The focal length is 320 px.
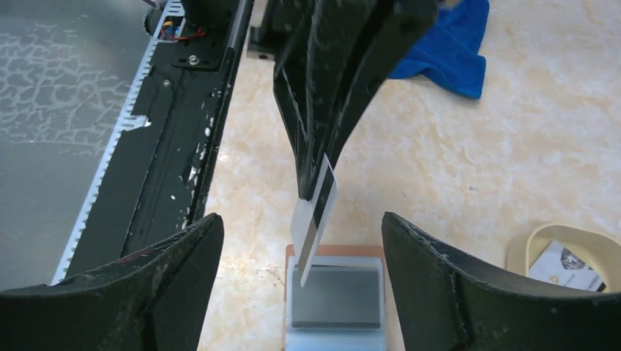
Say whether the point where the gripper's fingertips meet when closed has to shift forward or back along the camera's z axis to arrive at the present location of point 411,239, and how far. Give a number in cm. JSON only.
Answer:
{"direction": "back", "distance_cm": 3.8}

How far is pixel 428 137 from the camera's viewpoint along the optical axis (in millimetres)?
398

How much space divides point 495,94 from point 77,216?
1.784 feet

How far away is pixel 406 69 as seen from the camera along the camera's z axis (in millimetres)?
430

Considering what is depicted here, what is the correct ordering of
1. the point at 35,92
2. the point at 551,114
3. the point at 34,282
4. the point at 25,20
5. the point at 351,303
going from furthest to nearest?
1. the point at 25,20
2. the point at 35,92
3. the point at 551,114
4. the point at 34,282
5. the point at 351,303

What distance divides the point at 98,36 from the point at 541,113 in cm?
64.4

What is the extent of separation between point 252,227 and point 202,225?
0.240 m

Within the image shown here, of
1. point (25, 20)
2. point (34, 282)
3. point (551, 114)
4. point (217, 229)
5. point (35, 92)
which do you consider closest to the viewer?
point (217, 229)

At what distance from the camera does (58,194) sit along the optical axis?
375 mm

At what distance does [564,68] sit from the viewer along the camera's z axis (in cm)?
43.6

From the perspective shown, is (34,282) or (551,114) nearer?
(34,282)

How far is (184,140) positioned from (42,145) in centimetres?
18.4

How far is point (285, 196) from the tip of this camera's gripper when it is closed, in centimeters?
22.5

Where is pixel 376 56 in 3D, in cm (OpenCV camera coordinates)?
(2.9, -5.5, 14.2)

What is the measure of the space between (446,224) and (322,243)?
0.459ft

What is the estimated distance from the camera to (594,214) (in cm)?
35.1

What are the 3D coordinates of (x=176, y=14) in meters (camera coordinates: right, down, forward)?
(-0.211, -0.256, 0.494)

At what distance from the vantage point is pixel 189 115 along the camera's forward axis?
0.420 meters

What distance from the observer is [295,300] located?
30.8 centimetres

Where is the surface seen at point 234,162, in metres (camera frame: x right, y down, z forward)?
(-0.094, -0.019, 0.393)

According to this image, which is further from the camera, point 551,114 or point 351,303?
point 551,114

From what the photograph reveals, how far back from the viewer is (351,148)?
1.297 ft

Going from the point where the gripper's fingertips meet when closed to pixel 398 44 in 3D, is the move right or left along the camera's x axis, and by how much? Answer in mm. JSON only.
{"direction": "right", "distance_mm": 42}

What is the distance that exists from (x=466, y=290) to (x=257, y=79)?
0.421 meters

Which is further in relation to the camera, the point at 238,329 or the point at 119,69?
the point at 119,69

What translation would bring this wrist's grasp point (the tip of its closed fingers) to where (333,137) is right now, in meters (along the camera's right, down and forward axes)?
(0.016, -0.042, 0.023)

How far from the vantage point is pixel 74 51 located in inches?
18.45
